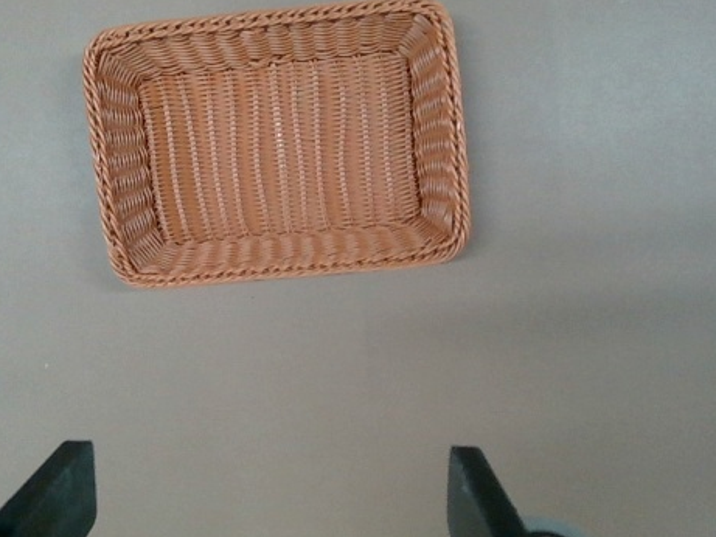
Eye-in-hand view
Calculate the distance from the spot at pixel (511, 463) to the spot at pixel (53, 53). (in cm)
65.0 cm
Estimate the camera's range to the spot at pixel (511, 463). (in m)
0.672 m
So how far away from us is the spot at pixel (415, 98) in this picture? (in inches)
23.8 in
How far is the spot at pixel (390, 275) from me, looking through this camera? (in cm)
63.7 cm
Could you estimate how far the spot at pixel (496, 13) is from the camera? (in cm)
60.6 cm
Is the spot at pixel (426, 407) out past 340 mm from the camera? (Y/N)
Y
